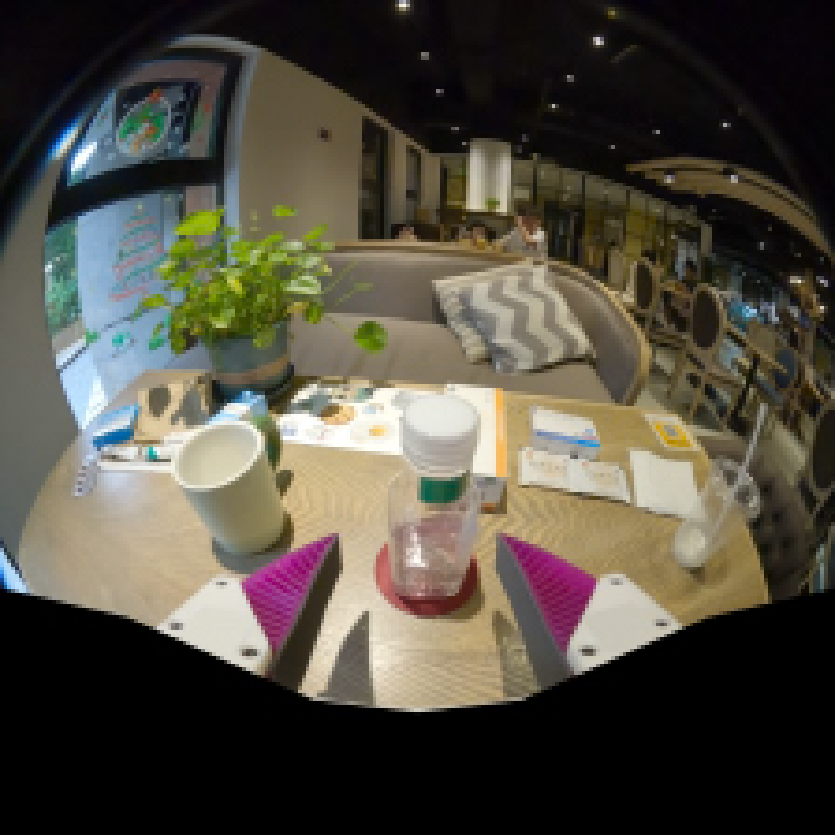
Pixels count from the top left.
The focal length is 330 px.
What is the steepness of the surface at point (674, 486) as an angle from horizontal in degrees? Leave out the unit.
1
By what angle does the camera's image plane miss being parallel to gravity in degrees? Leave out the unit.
36
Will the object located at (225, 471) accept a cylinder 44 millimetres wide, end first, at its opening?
yes
